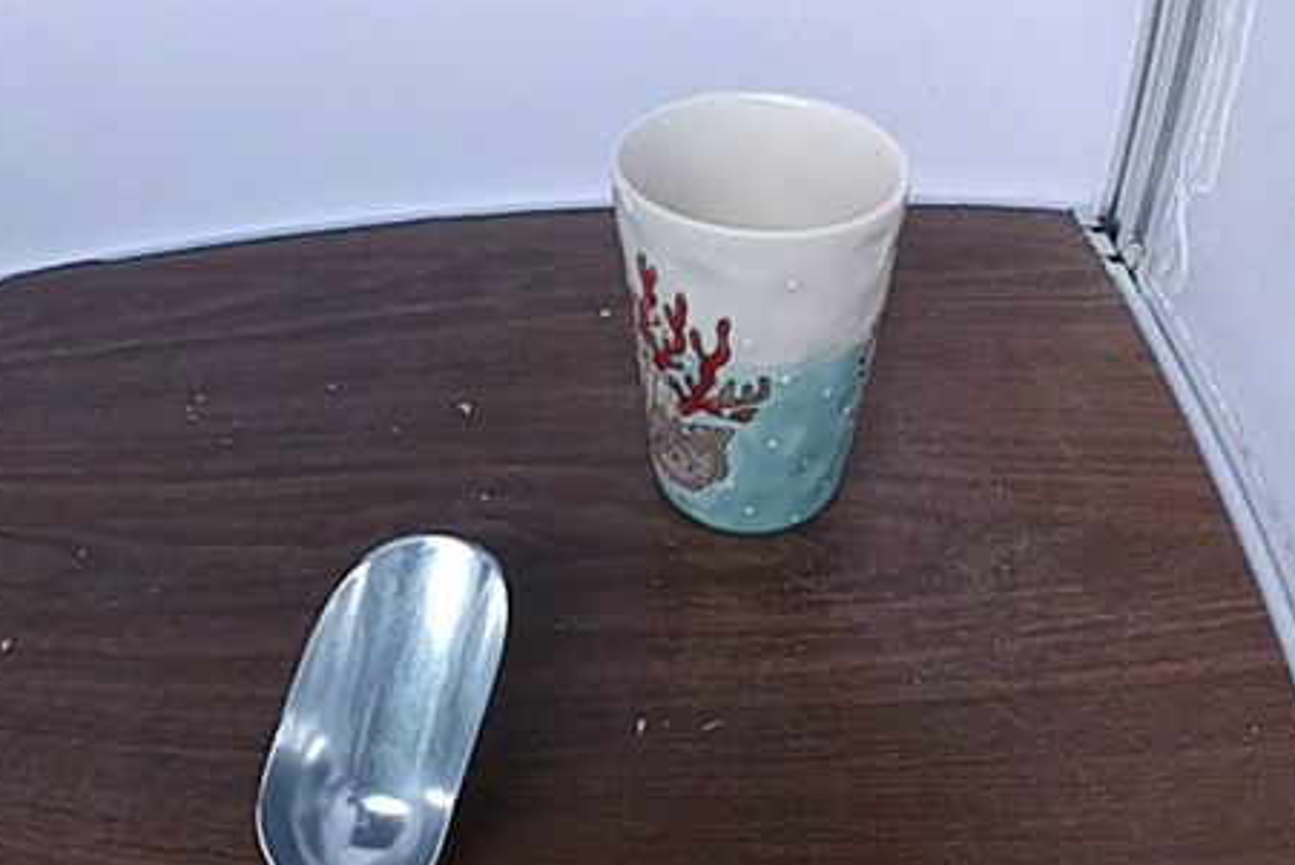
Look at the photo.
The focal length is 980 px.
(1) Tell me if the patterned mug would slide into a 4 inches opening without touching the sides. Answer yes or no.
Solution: yes
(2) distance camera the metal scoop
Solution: 11.3 inches
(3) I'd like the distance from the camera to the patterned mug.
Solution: 12.4 inches
